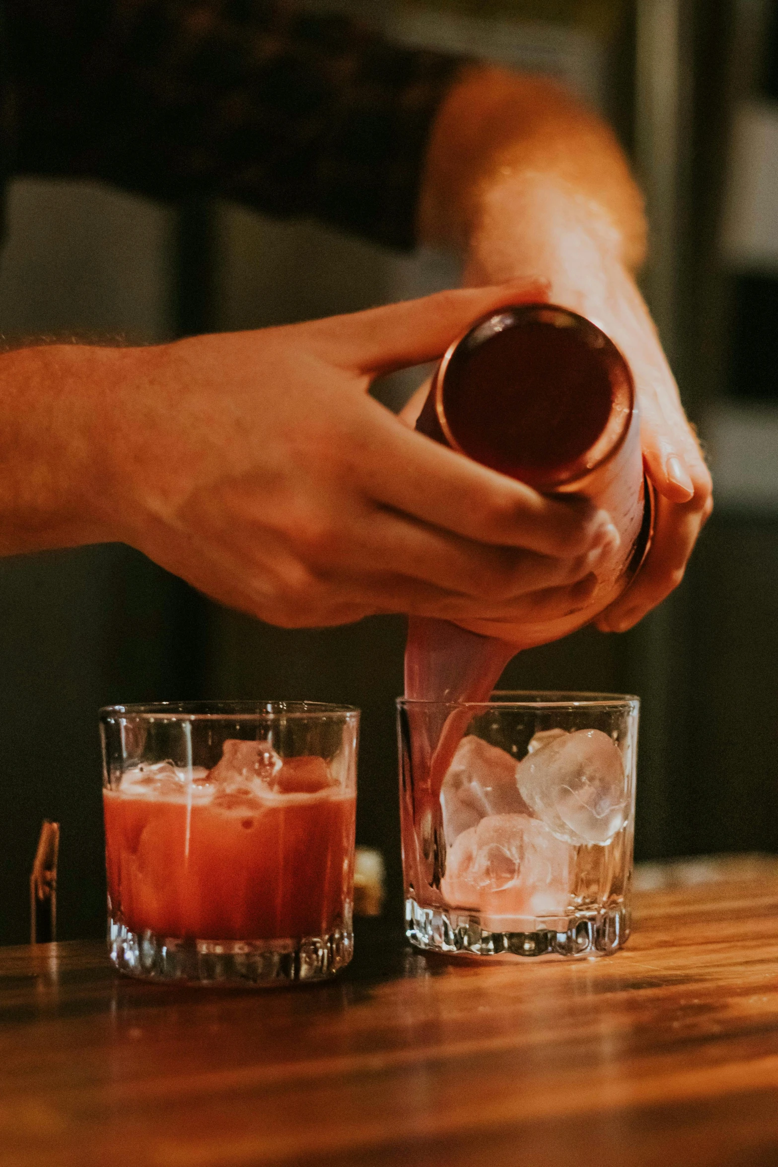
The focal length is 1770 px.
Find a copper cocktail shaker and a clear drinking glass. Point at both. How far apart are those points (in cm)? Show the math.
Copper cocktail shaker: pixel (549, 427), depth ≈ 53.3 cm
Clear drinking glass: pixel (229, 839), depth ≈ 60.0 cm
Gap across the image ≈ 16.9 cm
Depth gap = 60.0 - 53.3 = 6.7 cm
Distance = √(gap across the image² + depth gap²) = √(16.9² + 6.7²) = 18.2 cm
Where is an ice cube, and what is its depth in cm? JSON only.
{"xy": [509, 871], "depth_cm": 62.2}
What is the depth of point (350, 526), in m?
0.533
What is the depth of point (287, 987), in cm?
60.2
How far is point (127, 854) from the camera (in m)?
0.616
